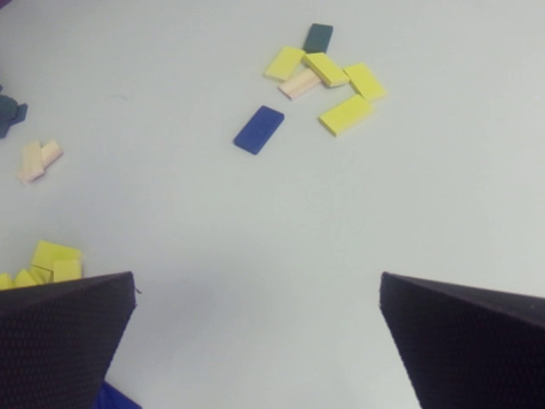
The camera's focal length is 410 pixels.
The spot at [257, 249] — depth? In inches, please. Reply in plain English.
10.6 inches from the camera.
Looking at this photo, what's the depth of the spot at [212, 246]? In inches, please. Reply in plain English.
Roughly 10.7 inches from the viewpoint.
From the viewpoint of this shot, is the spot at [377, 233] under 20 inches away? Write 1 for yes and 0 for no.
1
